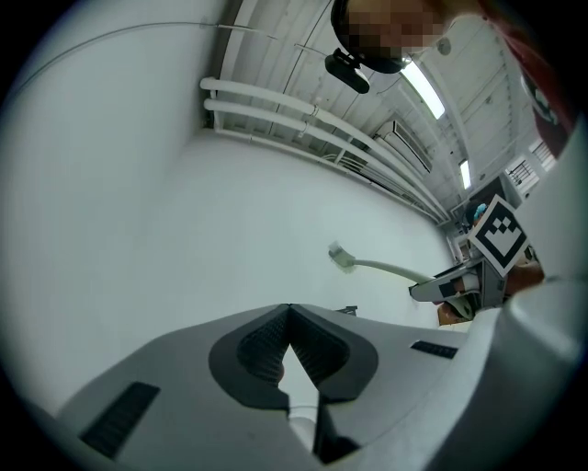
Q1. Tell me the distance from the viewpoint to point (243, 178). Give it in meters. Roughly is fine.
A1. about 0.93 meters

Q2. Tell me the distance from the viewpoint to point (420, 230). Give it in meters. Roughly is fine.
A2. about 2.06 meters

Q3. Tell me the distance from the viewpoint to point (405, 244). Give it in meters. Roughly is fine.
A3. about 1.52 meters

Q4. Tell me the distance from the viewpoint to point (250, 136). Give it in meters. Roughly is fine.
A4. about 1.09 meters

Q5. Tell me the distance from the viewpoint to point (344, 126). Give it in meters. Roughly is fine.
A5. about 1.07 meters

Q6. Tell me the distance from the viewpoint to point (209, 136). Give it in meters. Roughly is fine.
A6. about 1.01 meters

